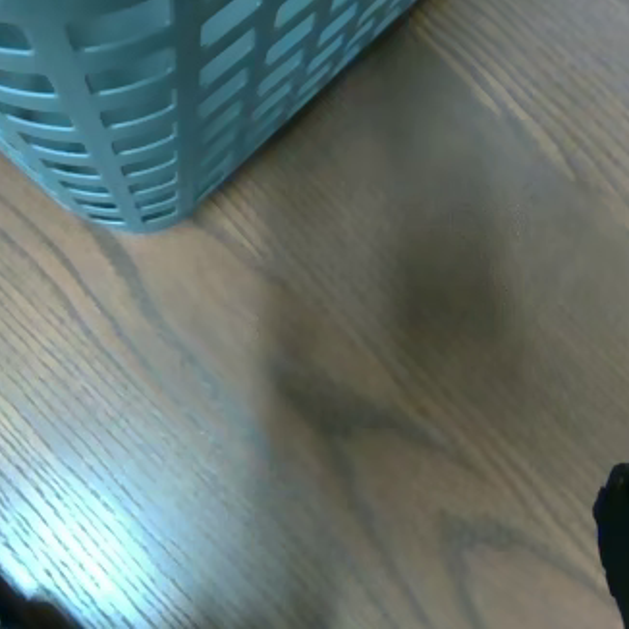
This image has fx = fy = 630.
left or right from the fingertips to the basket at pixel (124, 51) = left
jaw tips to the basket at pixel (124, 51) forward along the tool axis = 10.8 centimetres
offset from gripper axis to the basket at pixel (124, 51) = left: 4.4 centimetres and up: 5.4 centimetres
